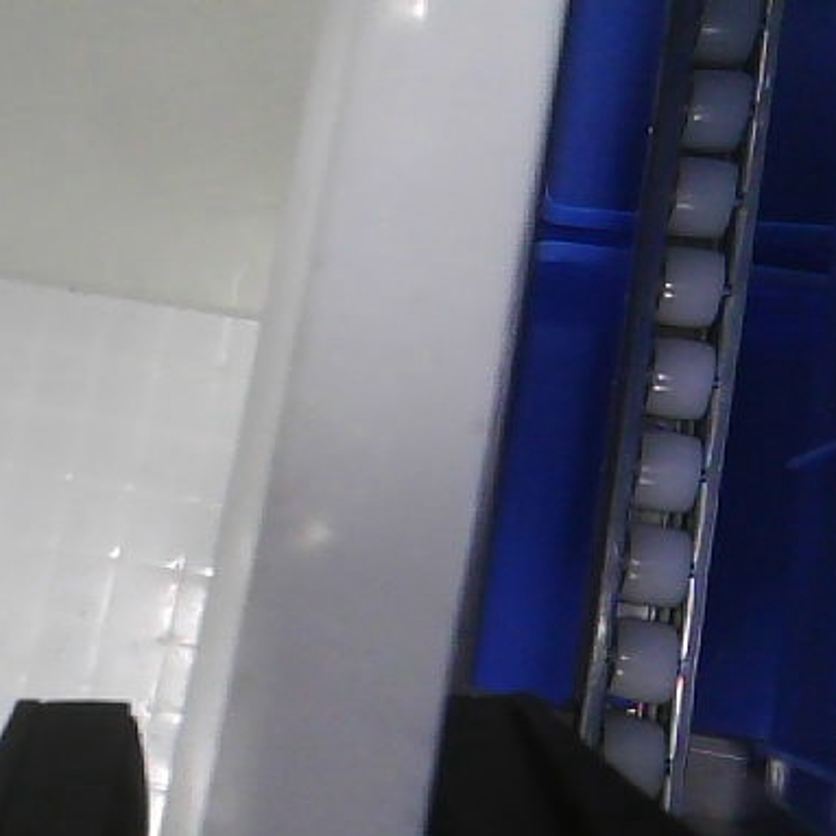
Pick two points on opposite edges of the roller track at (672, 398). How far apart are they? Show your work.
Actual span ≈ 3.9 cm
Edge pixels: (617, 392), (729, 406)
Apparent span = √((729 − 617)² + (406 − 392)²) = 113 px
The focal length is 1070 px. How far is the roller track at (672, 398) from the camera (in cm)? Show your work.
Depth = focal length × actual span / apparent span = 1070 × 3.9 / 113 = 36.9 cm
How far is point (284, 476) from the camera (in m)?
0.09
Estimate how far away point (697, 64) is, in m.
0.43
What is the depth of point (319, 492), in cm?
9.4
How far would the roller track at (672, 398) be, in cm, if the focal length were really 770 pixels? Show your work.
Depth = focal length × actual span / apparent span = 770 × 3.9 / 113 = 26.6 cm
